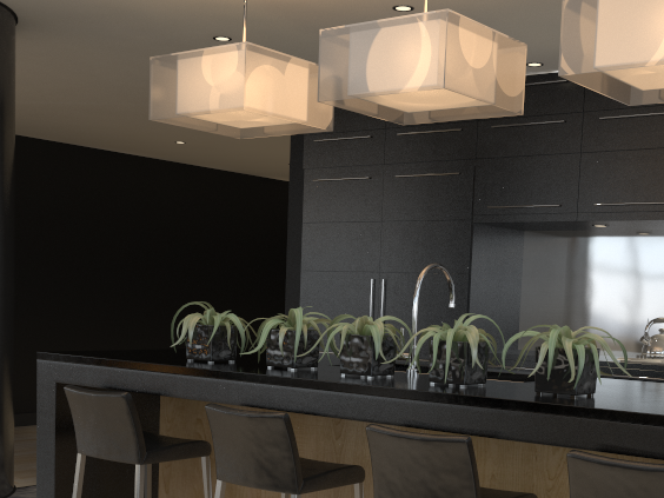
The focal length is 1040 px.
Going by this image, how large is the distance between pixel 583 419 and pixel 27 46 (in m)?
4.63

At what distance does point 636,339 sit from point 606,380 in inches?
115

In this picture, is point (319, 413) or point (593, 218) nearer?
point (319, 413)

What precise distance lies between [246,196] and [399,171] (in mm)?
5498

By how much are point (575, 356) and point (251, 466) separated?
45.6 inches

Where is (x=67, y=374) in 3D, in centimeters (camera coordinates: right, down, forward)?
(-108, 51, 424)

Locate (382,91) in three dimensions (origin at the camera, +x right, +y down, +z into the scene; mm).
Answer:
(173, -535, 3706)

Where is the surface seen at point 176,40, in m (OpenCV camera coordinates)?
(-0.87, -1.15, 6.07)

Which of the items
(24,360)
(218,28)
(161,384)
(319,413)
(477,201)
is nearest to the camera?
(319,413)

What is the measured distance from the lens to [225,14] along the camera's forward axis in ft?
18.0

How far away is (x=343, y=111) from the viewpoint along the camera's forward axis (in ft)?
24.3

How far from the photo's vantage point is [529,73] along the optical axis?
6516mm

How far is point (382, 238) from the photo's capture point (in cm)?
714

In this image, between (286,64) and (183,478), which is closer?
(286,64)

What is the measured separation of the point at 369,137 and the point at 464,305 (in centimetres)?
137

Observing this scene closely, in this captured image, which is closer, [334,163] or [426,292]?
[426,292]

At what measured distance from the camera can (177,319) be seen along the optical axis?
11496 millimetres

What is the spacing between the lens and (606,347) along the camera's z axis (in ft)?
10.2

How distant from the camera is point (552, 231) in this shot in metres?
7.10

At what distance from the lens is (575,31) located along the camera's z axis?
3.26m

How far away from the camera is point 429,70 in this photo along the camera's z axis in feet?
11.8

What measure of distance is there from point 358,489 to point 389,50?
1.54 m

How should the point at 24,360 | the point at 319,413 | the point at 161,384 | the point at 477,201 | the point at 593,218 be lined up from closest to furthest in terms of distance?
the point at 319,413 < the point at 161,384 < the point at 593,218 < the point at 477,201 < the point at 24,360
